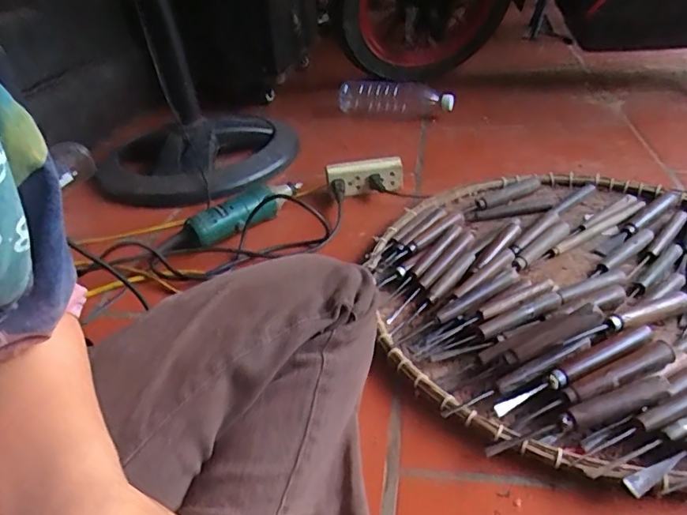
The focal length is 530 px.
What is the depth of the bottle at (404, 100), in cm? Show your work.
Edges: (338, 95), (455, 101)
Physical span ≈ 26.6 cm
Apparent span = √((455 − 338)² + (101 − 95)²) = 117 px
Depth = focal length × physical span ÷ apparent span = 530 × 26.6 ÷ 117 = 120.5 cm
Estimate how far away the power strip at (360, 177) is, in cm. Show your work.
Edges: (326, 182), (403, 172)
Physical span ≈ 13.1 cm
Apparent span = √((403 − 326)² + (182 − 172)²) = 78 px
Depth = focal length × physical span ÷ apparent span = 530 × 13.1 ÷ 78 = 89.0 cm
